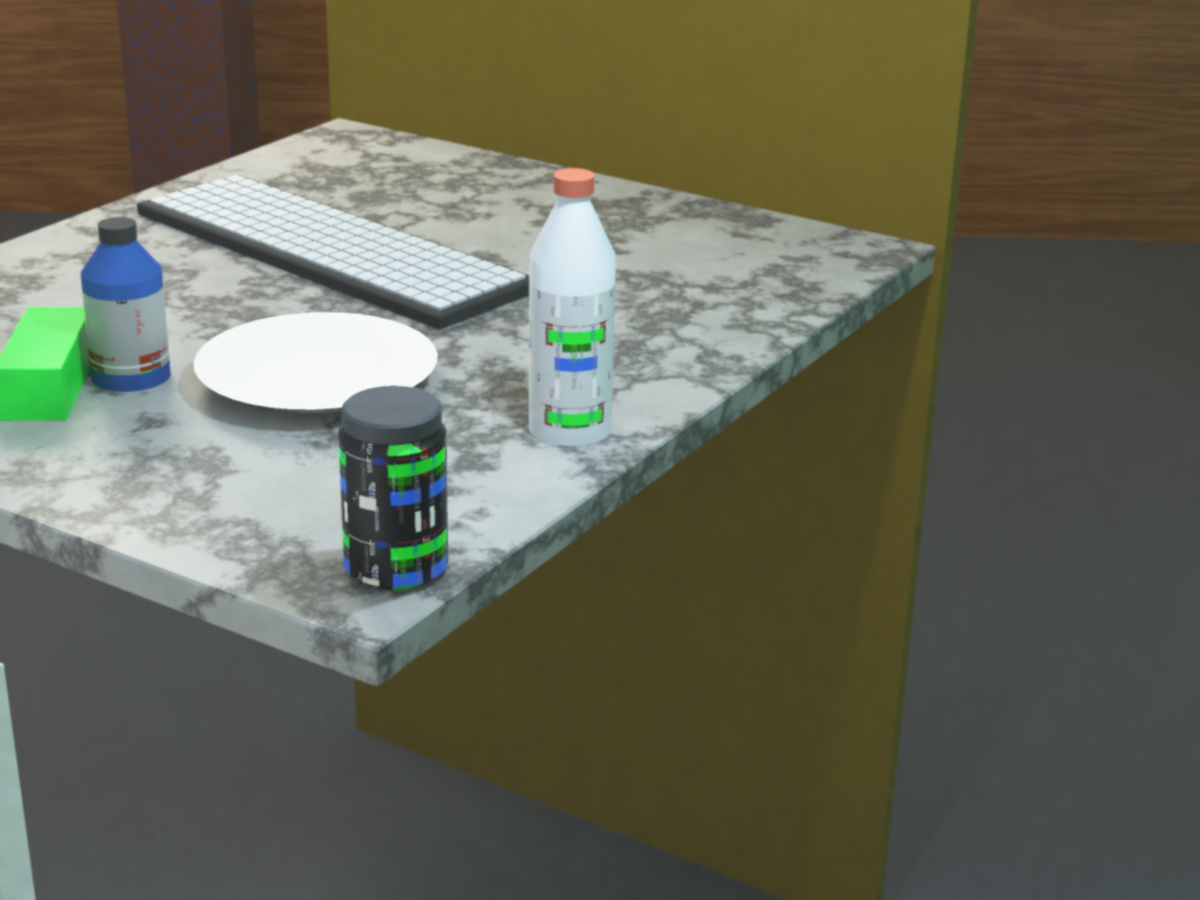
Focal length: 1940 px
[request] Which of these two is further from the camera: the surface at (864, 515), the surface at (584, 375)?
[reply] the surface at (864, 515)
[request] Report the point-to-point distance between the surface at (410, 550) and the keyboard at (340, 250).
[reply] 0.62 m
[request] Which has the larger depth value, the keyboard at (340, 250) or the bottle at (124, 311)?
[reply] the keyboard
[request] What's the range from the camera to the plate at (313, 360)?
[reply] 1.64 m
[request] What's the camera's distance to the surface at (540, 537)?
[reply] 1.38 m
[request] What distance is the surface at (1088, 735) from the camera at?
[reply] 2.69 m
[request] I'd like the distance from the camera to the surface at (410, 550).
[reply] 1.29 m
